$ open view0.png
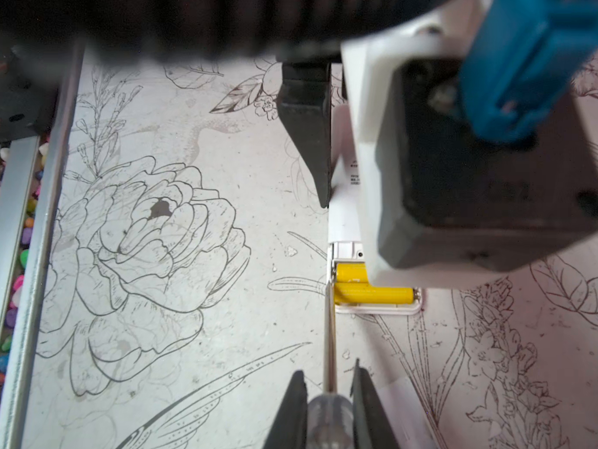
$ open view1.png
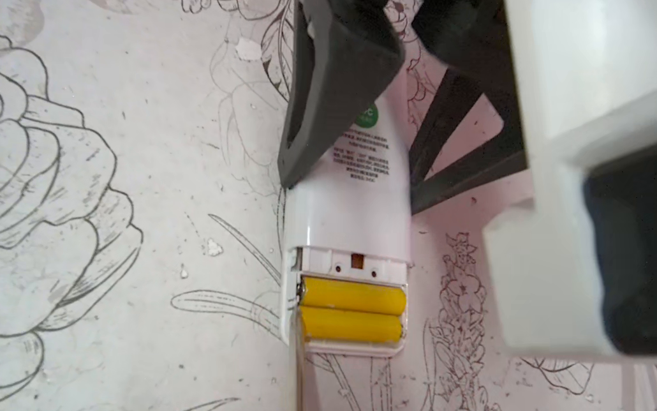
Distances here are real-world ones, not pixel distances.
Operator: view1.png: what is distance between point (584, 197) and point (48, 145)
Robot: Around 15.9 cm.
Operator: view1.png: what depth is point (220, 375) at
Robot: Around 14.8 cm.
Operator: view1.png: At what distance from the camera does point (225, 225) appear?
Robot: Around 16.5 cm.
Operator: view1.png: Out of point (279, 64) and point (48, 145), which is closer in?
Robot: Point (48, 145).
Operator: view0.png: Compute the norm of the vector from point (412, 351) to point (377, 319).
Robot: Around 2.4 cm.
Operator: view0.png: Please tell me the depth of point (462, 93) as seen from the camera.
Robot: Around 4.5 cm.
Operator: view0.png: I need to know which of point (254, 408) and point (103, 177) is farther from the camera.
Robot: Point (103, 177).
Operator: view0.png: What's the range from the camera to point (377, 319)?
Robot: Around 16.2 cm.
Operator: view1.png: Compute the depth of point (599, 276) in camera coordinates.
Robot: Around 7.3 cm.
